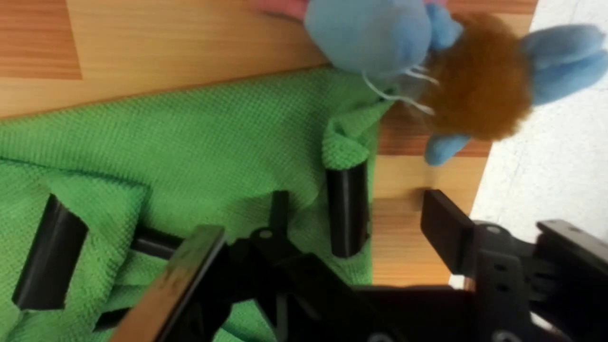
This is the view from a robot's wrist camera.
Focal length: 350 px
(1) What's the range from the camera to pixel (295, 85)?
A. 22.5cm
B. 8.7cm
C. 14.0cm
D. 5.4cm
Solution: C
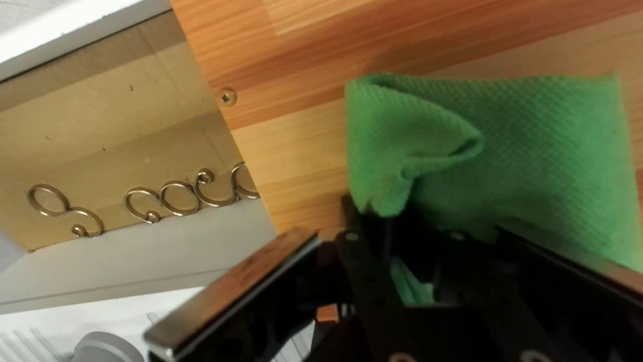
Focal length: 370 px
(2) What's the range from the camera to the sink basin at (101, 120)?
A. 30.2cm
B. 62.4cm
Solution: A
